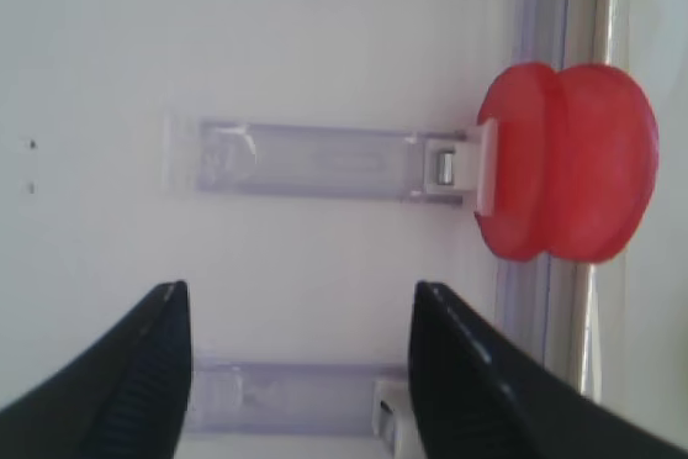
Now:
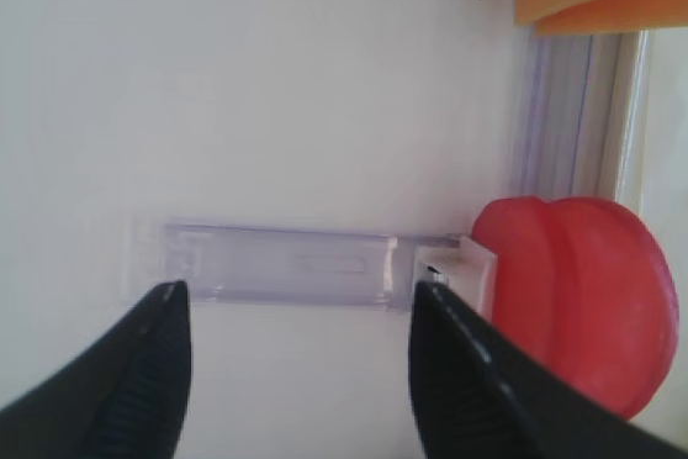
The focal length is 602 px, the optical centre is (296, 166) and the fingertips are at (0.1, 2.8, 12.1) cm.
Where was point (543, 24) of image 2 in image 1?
out of view
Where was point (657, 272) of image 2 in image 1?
[647, 124]
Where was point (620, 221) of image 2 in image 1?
[617, 83]
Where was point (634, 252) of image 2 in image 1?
[627, 109]
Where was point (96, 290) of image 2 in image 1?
[139, 183]
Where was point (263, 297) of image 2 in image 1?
[289, 191]
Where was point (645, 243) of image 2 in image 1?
[637, 100]
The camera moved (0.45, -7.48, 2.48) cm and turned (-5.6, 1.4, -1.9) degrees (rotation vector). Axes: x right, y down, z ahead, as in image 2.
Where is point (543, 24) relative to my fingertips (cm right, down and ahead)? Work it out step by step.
In image 1: out of view, so can't triangulate
Estimated depth ≈ 25.0 cm
Right of the camera = (x - centre x) * depth / focal length = (543 - 296) * 25.0 / 602 = 10.3 cm
Down from the camera = (y - centre y) * depth / focal length = (24 - 166) * 25.0 / 602 = -5.9 cm
Offset = (right, down, depth) - fingertips = (10.3, -5.9, 25.0) - (0.1, 2.8, 12.1) = (10.2, -8.7, 12.9) cm
Would the fingertips close on that exact spot? no
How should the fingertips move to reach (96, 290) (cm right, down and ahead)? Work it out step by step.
In image 1: (139, 183)
Lens distortion: small
Corrected for the turn = (139, 183) rotated by (5.6, -1.4, 1.9) degrees = (123, 118)
Disparity in y = 118 - 290 = -172 px
Pixels from centre = 118 - 166 = -48 px
Depth = (focal length * move down - pixels from centre * move ahead) / disparity = (602 * (-7.48) - (-48) * 2.48) / (-172) = (-4502.96 - (-119.04)) / (-172) = -4383.92 / (-172) = 25.5 cm
Right of the camera = (x - centre x) * depth / focal length = (96 - 296) * 25.5 / 602 = -8.5 cm
Down from the camera = (y - centre y) * depth / focal length = (290 - 166) * 25.5 / 602 = 5.3 cm
Offset = (right, down, depth) - fingertips = (-8.5, 5.3, 25.5) - (0.1, 2.8, 12.1) = (-8.6, 2.5, 13.4) cm
Would the fingertips close on that exact spot? no
